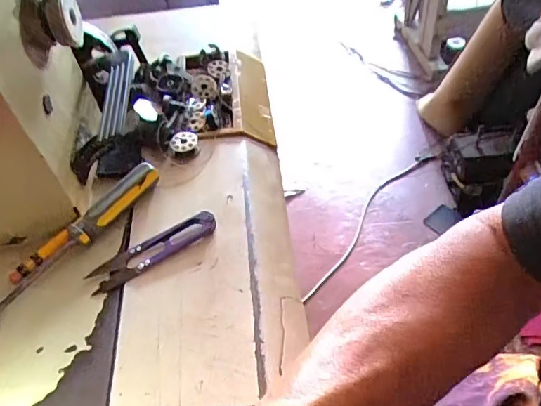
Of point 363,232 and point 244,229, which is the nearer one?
point 244,229

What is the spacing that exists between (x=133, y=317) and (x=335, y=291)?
0.907m

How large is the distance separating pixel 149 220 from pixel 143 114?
121 mm

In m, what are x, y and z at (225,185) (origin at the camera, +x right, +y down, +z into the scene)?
(-0.038, -0.015, 0.404)

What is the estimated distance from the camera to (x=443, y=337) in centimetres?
25.5

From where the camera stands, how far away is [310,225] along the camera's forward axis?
133.5cm

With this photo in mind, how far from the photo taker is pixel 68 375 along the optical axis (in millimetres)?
305

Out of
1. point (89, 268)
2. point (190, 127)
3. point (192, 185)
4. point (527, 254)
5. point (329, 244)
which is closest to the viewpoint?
point (527, 254)

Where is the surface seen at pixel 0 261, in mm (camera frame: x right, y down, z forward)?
(-209, 45, 370)

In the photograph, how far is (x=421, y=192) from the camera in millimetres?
1383

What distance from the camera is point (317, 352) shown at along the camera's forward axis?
243 mm

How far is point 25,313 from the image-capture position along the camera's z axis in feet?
1.107

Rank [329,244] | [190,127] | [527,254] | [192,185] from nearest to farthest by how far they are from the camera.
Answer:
[527,254] < [192,185] < [190,127] < [329,244]

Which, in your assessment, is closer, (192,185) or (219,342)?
(219,342)

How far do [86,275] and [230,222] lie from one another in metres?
0.114

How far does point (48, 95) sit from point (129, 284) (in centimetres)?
15.6

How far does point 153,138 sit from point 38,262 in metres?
0.144

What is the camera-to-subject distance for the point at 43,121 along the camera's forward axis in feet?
1.139

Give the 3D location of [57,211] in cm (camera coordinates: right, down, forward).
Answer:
(-16.7, 0.6, 37.4)

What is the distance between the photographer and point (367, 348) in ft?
0.787

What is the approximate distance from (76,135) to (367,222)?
104.6 cm

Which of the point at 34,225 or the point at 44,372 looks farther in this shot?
the point at 34,225

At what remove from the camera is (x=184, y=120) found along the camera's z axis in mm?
464
